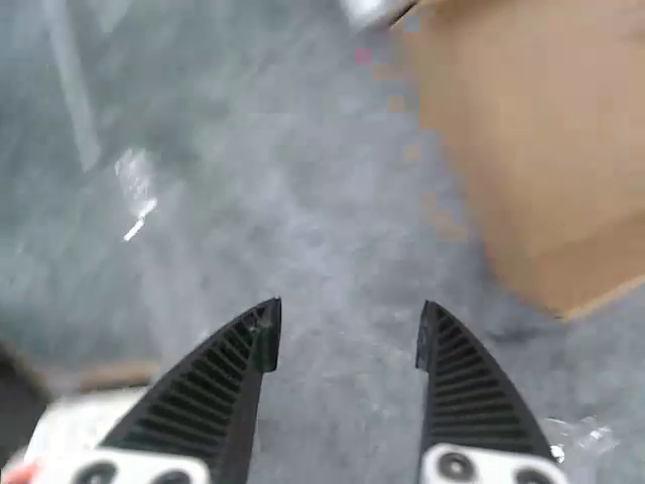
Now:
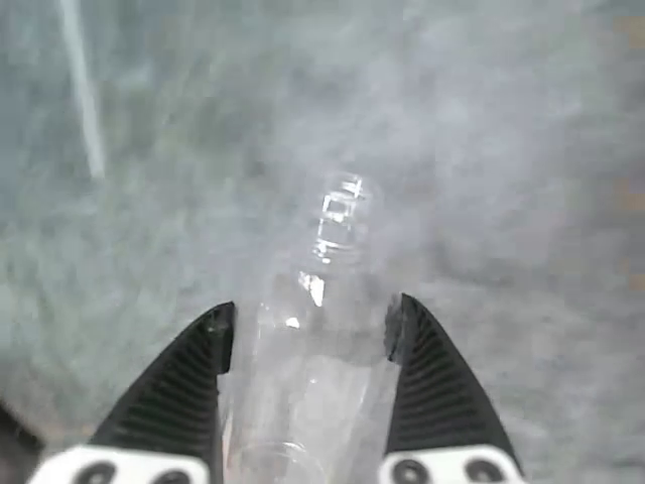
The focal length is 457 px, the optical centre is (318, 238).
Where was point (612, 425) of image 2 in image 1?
[481, 303]
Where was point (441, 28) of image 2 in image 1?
[308, 32]
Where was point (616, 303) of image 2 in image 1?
[455, 202]
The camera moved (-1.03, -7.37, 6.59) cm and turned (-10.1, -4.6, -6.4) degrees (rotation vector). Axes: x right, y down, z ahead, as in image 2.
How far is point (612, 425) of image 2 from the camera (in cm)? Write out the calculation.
Same point in image 1: (481, 303)
Lens distortion: small
Without the rotation = (481, 303) rotated by (10.1, 4.6, 6.4) degrees = (517, 243)
Parallax in y = 243 - 425 = -182 px
Pixels from centre = 243 - 238 = 5 px
Depth = (focal length * move down - pixels from centre * move ahead) / parallax = (457 * (-7.37) - 5 * 6.59) / (-182) = (-3368.09 - 32.95) / (-182) = -3401.04 / (-182) = 18.7 cm
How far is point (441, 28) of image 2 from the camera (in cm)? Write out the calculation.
Same point in image 1: (308, 32)
Lens distortion: small
Without the rotation = (308, 32) rotated by (10.1, 4.6, 6.4) degrees = (376, -73)
Parallax in y = -73 - 28 = -101 px
Pixels from centre = -73 - 238 = -311 px
Depth = (focal length * move down - pixels from centre * move ahead) / parallax = (457 * (-7.37) - (-311) * 6.59) / (-101) = (-3368.09 - (-2049.49)) / (-101) = -1318.6 / (-101) = 13.1 cm
